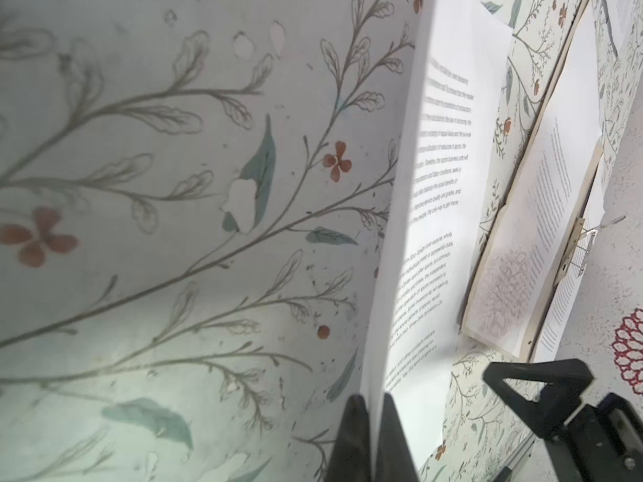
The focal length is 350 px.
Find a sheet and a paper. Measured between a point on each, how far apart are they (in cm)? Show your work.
Sheet: at (438, 196), depth ~ 19.4 cm
Paper: at (529, 233), depth ~ 34.3 cm
Difference in the image plane ~ 12.0 cm
Depth difference = 34.3 - 19.4 = 14.9 cm
Straight-line distance = sqrt(difference in the image plane**2 + depth difference**2) = sqrt(12.0**2 + 14.9**2) = 19.1 cm
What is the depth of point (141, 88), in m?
0.083
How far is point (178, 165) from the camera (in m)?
0.093
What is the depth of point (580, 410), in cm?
27.3
